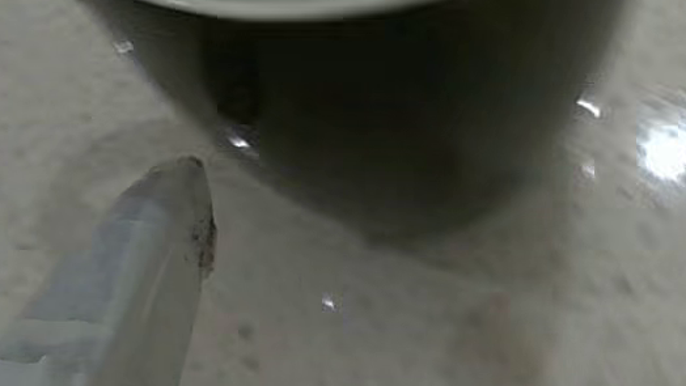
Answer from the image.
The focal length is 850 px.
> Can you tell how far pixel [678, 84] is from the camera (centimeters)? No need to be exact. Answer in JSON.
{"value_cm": 19}
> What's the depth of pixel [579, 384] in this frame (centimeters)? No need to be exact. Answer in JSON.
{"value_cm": 16}
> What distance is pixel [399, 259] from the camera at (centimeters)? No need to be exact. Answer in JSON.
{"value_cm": 18}
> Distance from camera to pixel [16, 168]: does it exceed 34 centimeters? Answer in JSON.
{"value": false}
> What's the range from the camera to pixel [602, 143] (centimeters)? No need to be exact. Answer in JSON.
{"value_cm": 18}
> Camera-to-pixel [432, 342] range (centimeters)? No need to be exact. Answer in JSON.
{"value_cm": 17}
